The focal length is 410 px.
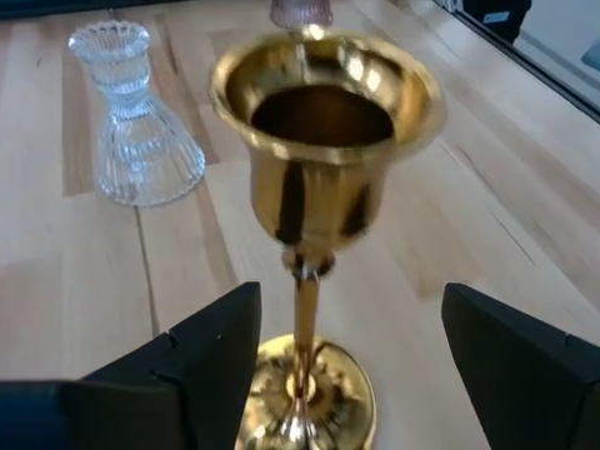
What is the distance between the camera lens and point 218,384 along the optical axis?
7.4 centimetres

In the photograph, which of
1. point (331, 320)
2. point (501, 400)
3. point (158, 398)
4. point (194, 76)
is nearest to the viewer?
point (158, 398)

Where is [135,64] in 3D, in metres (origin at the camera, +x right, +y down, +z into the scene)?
(-0.085, -0.084, 0.214)

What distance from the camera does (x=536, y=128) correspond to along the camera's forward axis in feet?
1.037

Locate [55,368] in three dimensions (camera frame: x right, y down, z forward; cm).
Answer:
(-11.2, 6.6, 18.9)

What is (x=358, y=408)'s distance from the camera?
0.173m

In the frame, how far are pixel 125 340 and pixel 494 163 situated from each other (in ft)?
0.861

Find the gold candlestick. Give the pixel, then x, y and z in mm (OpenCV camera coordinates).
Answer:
[313, 225], at (3, 0, 88)

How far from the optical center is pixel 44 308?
0.208m

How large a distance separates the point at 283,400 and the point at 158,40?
35.7 centimetres

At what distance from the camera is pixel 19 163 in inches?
10.92

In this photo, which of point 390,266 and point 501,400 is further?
point 390,266

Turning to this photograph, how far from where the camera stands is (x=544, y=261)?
231mm

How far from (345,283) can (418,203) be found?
0.262 feet

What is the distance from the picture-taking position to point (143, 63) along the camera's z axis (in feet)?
0.715

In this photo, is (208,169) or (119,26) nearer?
(119,26)

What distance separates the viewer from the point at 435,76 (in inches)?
14.32

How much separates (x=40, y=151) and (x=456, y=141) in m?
0.299
